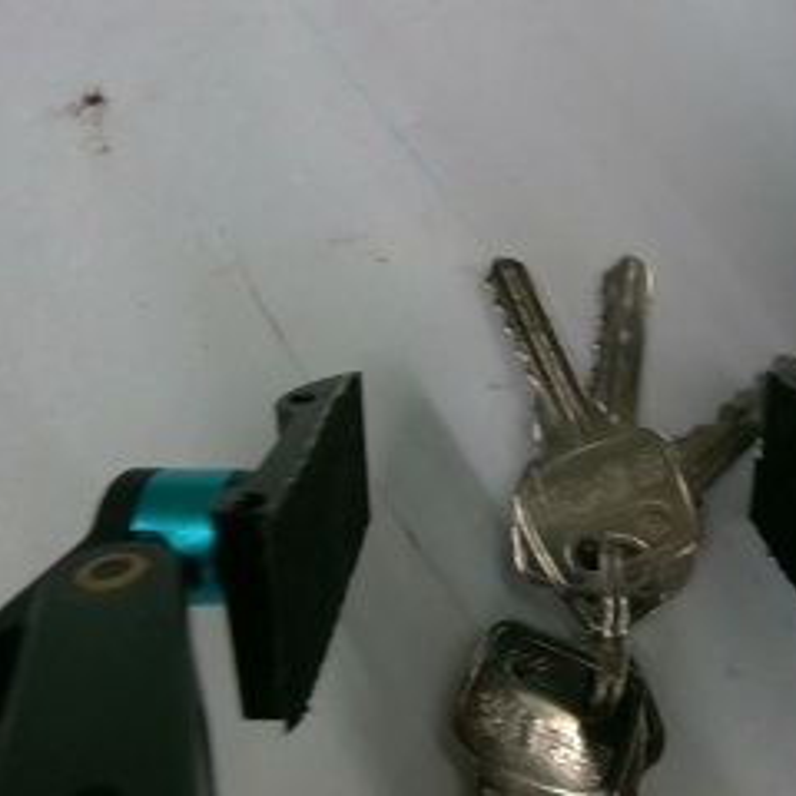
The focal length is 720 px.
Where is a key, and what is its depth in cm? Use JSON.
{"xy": [552, 744], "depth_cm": 9.8}
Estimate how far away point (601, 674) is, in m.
0.100
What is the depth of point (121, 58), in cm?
12.8
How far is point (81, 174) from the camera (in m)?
0.124
